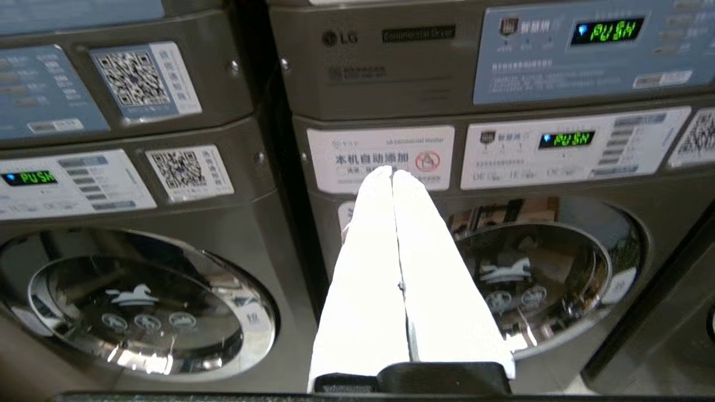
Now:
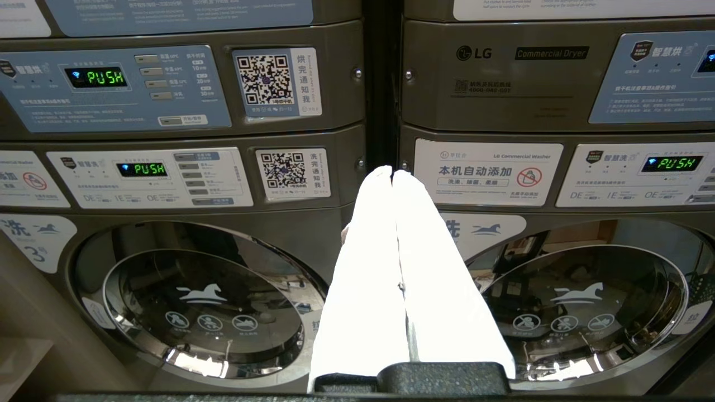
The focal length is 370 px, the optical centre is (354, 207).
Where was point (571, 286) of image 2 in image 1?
[499, 264]
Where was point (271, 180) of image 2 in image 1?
[169, 180]
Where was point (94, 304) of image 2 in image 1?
[24, 313]
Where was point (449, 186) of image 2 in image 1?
[349, 175]
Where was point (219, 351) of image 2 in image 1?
[164, 347]
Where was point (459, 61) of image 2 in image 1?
[326, 47]
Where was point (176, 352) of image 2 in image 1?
[119, 351]
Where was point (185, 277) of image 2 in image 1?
[111, 281]
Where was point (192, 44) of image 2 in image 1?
[39, 45]
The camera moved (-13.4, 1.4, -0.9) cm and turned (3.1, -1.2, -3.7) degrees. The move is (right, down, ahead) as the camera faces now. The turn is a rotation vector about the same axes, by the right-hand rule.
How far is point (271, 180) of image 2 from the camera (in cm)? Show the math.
Match in image 1: (169, 180)
Lens distortion: small
With the camera's turn undone = (169, 180) rotated by (-3.1, 1.2, 3.7) degrees = (181, 189)
Parallax in x = 181 - 271 = -90 px
Pixels from centre = 181 - 354 = -173 px
Depth = (focal length × move right - pixels from centre × move ahead) / parallax = (370 × (-13.4) - (-173) × (-0.9)) / (-90) = (-4958 - 155.7) / (-90) = -5113.7 / (-90) = 56.8 cm
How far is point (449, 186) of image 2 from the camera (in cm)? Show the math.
Match in image 1: (349, 175)
Lens distortion: small
With the camera's turn undone = (349, 175) rotated by (-3.1, 1.2, 3.7) degrees = (358, 195)
Parallax in x = 358 - 449 = -91 px
Pixels from centre = 358 - 354 = 4 px
Depth = (focal length × move right - pixels from centre × move ahead) / parallax = (370 × (-13.4) - 4 × (-0.9)) / (-91) = (-4958 - (-3.6)) / (-91) = -4954.4 / (-91) = 54.4 cm
